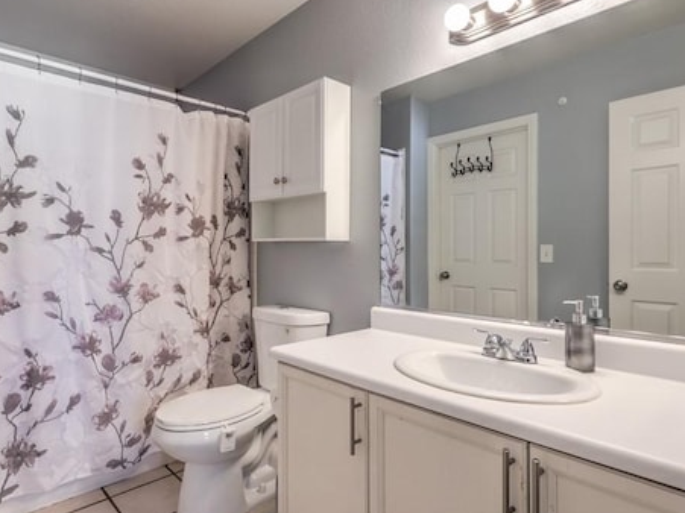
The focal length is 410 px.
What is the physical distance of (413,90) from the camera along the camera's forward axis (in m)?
1.63

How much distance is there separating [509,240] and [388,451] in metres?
0.76

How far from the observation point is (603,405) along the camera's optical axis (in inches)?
35.2

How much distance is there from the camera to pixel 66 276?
5.22 feet

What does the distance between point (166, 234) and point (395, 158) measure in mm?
1083

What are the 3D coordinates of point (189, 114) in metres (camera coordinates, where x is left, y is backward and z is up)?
(0.75, -1.98, 0.69)

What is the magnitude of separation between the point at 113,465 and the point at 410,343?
1.44 meters

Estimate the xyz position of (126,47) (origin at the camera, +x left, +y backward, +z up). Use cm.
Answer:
(128, -238, 122)

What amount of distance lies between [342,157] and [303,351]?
2.93ft

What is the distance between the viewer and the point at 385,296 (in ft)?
5.59

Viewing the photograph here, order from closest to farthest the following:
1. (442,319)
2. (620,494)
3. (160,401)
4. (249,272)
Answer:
(620,494) → (442,319) → (160,401) → (249,272)

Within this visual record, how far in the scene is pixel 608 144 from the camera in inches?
47.6

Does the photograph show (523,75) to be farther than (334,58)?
No

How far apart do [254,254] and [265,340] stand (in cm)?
53

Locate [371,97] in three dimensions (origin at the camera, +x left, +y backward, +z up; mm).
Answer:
(-107, -1770, 651)

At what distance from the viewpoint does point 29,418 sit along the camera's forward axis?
150cm

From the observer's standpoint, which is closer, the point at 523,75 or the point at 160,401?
the point at 523,75

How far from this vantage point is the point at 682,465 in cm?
65

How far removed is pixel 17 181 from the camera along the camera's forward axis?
4.86ft

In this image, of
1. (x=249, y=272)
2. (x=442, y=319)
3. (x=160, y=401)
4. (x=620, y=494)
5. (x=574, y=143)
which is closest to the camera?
(x=620, y=494)

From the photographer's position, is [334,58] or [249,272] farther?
[249,272]

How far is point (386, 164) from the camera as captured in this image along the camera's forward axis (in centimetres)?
171

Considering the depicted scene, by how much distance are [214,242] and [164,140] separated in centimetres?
54
